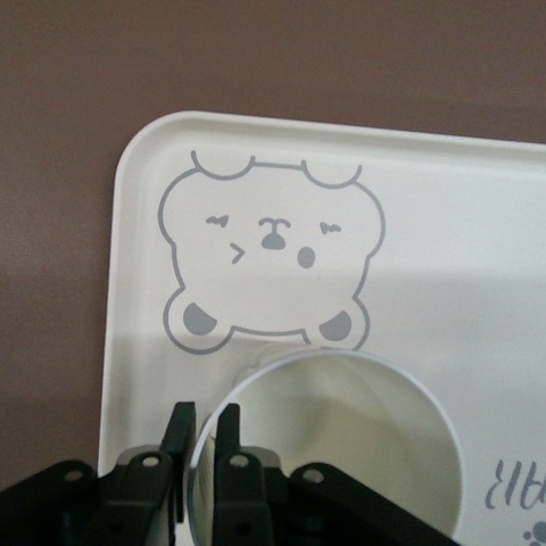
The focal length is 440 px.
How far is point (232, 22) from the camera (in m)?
0.20
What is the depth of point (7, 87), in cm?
19.3
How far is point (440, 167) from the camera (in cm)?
20.7
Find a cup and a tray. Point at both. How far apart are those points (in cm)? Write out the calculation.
Cup: pixel (341, 408), depth ≈ 19.4 cm
Tray: pixel (430, 253), depth ≈ 20.7 cm
Gap across the image ≈ 8.3 cm
Depth gap = 20.7 − 19.4 = 1.3 cm
Distance = √(gap across the image² + depth gap²) = √(8.3² + 1.3²) = 8.4 cm
